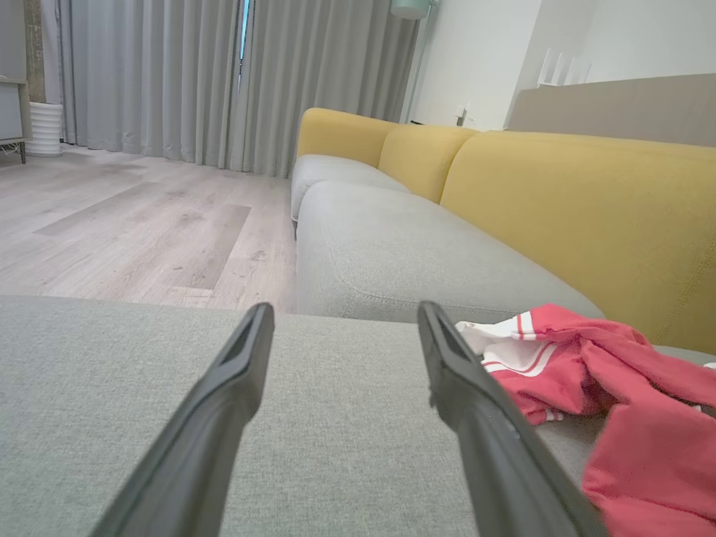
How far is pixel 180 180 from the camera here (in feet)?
8.303

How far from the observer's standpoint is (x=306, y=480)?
19.8 cm

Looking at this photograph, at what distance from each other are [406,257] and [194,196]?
75.73 inches

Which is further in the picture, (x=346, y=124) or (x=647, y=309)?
(x=346, y=124)

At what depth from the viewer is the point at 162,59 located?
298.0cm

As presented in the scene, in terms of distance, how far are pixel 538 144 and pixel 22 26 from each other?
3136 millimetres

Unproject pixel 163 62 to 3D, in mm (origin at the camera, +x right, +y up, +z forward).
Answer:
(-1612, 1717, 2986)

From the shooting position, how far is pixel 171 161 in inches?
125.14

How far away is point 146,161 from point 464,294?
3145mm

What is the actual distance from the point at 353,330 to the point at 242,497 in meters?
0.210

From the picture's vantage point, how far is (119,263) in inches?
47.07

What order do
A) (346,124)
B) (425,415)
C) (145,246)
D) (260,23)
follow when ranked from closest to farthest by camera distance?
(425,415) → (145,246) → (346,124) → (260,23)

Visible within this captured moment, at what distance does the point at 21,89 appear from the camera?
2023 millimetres

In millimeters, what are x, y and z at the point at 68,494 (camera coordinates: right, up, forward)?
(-144, -113, 165)

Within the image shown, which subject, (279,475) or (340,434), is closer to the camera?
(279,475)

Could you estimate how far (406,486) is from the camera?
8.18 inches

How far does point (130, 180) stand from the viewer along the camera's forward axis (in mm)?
2245

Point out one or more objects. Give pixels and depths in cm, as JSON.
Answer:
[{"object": "garment", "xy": [649, 417], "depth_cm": 21.8}]
